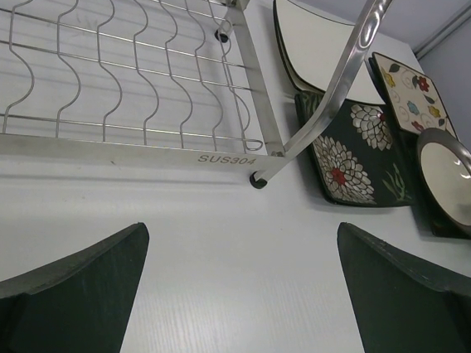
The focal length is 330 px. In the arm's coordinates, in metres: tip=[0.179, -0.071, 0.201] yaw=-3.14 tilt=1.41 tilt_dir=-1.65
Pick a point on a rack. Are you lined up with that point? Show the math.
Rack: pixel (120, 76)
Where the gripper would land if it went straight down: (149, 302)
Offset right in the picture: about -0.074 m
Offset up in the picture: about 0.256 m
Picture right, in the arm's axes = (cos(yaw), sin(yaw)) = (cos(-3.14), sin(-3.14)) = (-1.000, -0.002)
Picture up, in the arm's axes = (-sin(yaw), cos(yaw)) = (0.002, -1.000)
Move = offset right * picture right + offset up * picture up = -0.074 * (-1.000, -0.002) + 0.256 * (0.002, -1.000) = (0.075, -0.256) m
Target = tip + move = (0.179, -0.071) + (0.075, -0.256) = (0.254, -0.327) m
Length of the move = sqrt(0.075^2 + (-0.256)^2) = 0.267 m
Lined up (within 0.02 m)? 0.267 >= 0.02, so no
